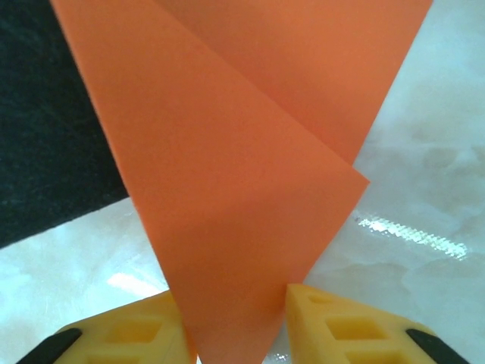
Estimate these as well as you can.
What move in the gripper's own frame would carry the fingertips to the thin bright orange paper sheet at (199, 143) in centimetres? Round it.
1 centimeter left, 6 centimeters up and 2 centimeters back
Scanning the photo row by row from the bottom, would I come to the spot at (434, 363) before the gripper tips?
yes
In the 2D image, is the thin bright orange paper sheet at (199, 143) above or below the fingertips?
above
